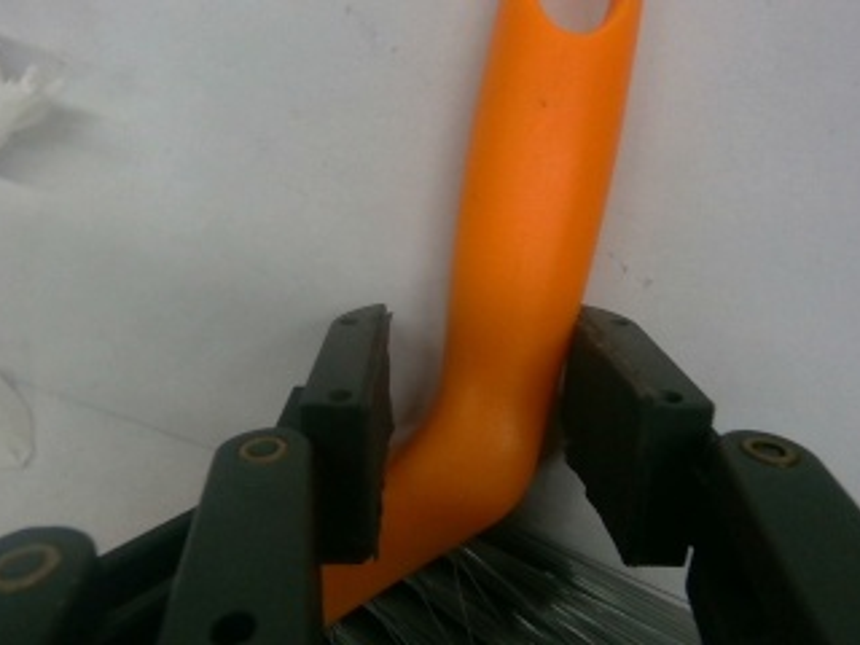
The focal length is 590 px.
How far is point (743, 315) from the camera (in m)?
0.110
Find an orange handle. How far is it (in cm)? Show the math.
Pixel: (554, 81)
Opposite edges: (413, 570), (580, 37)
Apparent size = √((580 - 413)² + (570 - 37)²) = 559 px
Actual size ≈ 8.8 cm
Depth = focal length · actual size / apparent size = 590 · 8.8 / 559 = 9.3 cm
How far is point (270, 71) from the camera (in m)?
0.110
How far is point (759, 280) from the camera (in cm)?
11.0
